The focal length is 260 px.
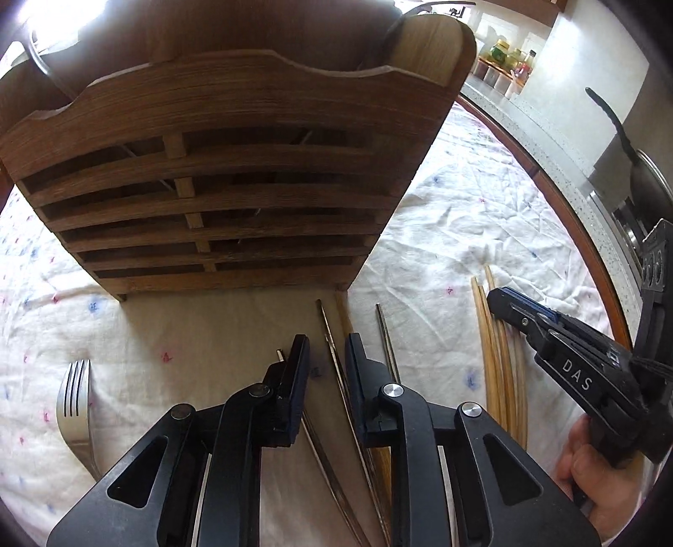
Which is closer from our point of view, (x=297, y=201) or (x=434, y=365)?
(x=297, y=201)

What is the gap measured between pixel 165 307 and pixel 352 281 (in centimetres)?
10.2

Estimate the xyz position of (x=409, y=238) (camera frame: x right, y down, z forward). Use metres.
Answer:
(0.061, -0.027, 0.176)

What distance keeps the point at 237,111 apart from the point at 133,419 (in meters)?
0.14

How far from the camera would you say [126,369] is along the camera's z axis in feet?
0.33

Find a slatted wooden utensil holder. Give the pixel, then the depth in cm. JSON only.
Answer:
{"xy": [231, 189], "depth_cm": 7.2}

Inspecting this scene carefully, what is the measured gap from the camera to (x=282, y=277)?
0.12 metres

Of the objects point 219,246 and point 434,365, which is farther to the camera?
point 434,365

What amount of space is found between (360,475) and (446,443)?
0.192ft

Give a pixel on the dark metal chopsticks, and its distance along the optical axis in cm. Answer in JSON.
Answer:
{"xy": [332, 337], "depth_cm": 13.1}

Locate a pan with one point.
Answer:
(643, 181)

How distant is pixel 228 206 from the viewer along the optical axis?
3.05 inches

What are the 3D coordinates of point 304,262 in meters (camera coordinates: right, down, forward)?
(-0.009, -0.006, 0.116)

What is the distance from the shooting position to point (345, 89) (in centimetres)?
4.9

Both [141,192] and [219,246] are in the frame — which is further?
[219,246]

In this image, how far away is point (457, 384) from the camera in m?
0.13

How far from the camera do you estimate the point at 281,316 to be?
132 mm

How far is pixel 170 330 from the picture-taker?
116 mm

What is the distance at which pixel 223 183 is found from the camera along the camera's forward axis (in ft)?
0.23

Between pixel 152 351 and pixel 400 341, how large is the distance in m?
0.13
